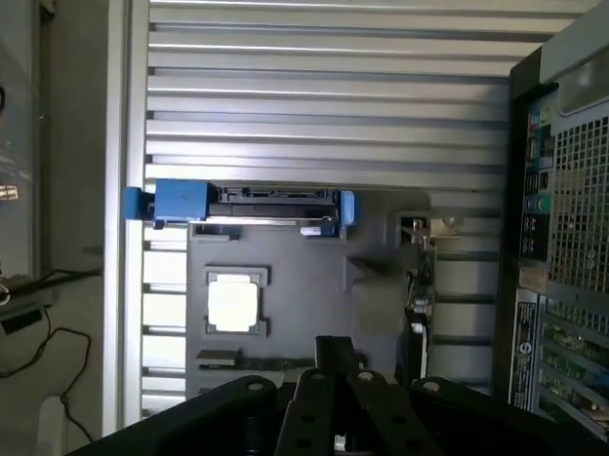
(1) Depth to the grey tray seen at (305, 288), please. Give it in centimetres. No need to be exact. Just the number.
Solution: 34
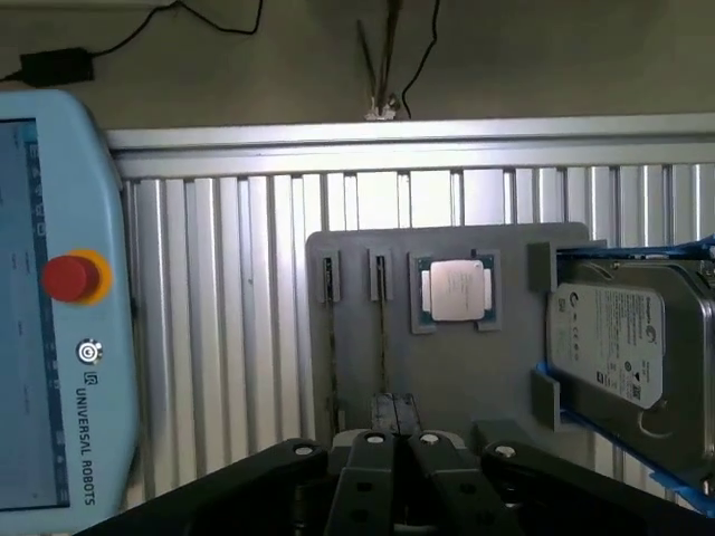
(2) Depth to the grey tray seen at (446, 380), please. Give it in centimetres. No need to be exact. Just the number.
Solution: 32
